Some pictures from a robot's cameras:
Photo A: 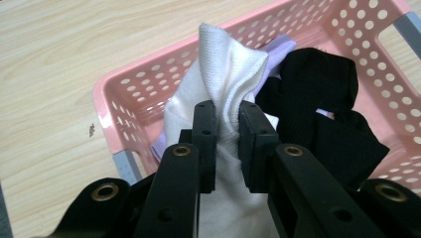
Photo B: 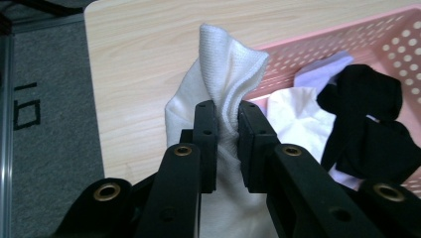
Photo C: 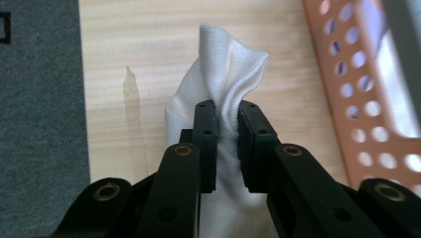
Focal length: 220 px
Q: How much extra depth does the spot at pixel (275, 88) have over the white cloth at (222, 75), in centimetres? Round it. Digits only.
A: 5
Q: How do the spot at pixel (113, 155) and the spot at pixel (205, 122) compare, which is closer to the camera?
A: spot at pixel (205, 122)
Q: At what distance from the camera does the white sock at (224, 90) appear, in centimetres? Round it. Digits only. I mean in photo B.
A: 12
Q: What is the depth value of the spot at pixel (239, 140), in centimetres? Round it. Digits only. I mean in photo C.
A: 10
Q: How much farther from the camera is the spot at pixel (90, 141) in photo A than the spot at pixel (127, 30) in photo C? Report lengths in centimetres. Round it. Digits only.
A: 10
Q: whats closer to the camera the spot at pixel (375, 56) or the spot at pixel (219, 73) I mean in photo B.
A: spot at pixel (219, 73)
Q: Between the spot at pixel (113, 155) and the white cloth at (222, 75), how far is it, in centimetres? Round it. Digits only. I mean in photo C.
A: 9
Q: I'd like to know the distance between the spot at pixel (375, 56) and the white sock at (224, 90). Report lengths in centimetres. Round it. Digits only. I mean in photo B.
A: 34
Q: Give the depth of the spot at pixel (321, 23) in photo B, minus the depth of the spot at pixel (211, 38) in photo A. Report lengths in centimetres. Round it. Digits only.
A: 25
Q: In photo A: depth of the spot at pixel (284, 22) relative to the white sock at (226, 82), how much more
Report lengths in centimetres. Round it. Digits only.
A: 12
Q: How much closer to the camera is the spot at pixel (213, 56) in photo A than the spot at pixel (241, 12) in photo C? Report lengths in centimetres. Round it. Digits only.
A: 5
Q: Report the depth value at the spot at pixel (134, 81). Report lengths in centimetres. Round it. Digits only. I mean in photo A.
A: 20
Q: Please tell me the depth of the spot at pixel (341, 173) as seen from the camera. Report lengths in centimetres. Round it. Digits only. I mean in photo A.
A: 22
